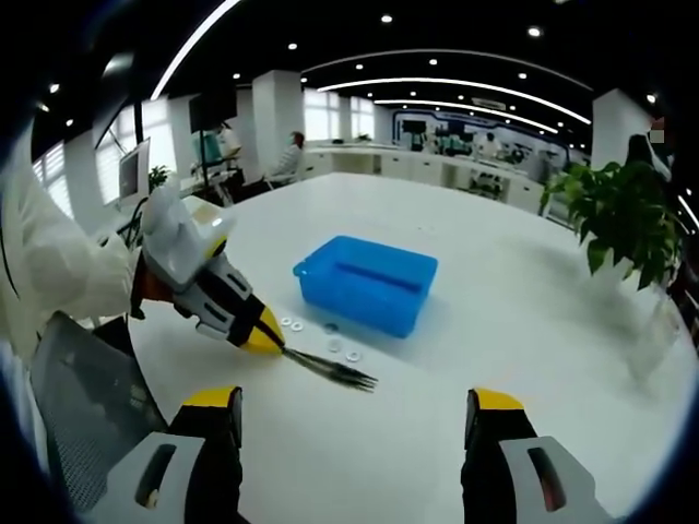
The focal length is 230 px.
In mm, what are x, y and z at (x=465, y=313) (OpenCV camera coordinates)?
(159, 49, 294)

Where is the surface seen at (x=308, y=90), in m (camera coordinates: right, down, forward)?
(-1.035, -4.473, 4.038)

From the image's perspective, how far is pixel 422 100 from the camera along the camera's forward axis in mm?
4362

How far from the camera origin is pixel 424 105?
174.31 inches

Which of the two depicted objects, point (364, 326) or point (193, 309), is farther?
point (364, 326)

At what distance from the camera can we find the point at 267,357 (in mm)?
242

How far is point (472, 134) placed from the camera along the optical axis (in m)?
3.99

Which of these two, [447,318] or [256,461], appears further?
[447,318]

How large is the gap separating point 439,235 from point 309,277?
1.146 ft

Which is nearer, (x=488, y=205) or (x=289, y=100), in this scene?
(x=488, y=205)

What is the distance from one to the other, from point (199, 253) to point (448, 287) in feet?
1.10

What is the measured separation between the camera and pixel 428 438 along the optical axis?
0.16 m

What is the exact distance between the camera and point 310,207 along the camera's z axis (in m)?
0.66

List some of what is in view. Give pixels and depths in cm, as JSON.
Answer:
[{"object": "tweezers", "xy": [328, 372], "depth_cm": 22.8}]

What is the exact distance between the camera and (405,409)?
0.626 feet

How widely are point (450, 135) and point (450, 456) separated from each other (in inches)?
229.99

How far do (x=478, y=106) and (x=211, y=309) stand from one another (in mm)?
6299

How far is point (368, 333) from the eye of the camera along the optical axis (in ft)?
0.90
